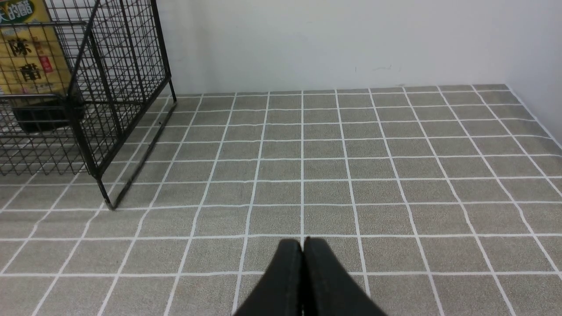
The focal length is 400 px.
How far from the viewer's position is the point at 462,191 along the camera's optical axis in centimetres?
39.5

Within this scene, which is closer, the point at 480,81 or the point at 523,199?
the point at 523,199

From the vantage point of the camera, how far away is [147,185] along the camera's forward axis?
1.370 ft

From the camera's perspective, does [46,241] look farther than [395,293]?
Yes

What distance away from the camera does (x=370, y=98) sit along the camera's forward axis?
564 millimetres

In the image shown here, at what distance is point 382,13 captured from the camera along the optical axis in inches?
20.83

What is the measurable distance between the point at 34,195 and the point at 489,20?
58.6cm

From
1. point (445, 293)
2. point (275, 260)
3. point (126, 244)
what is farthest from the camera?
point (126, 244)

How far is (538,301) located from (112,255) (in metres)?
0.337

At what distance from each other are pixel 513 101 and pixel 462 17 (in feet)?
0.436

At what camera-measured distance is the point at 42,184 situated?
1.386 feet

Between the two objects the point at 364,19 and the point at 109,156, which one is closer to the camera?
the point at 109,156

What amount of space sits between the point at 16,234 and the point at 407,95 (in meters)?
0.491

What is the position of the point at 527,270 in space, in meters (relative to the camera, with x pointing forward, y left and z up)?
(0.316, -0.188, -0.083)

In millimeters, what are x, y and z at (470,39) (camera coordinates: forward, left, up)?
(550, -248, 173)

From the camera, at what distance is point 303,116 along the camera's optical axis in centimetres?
52.8

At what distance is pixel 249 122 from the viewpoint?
519 millimetres

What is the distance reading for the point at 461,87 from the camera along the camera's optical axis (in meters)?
0.584

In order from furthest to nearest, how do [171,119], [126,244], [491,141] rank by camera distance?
[171,119]
[491,141]
[126,244]

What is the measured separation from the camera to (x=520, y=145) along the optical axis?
457 millimetres

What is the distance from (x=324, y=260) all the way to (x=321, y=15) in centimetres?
48.7

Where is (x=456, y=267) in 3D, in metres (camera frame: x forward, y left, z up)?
(0.320, -0.134, -0.082)
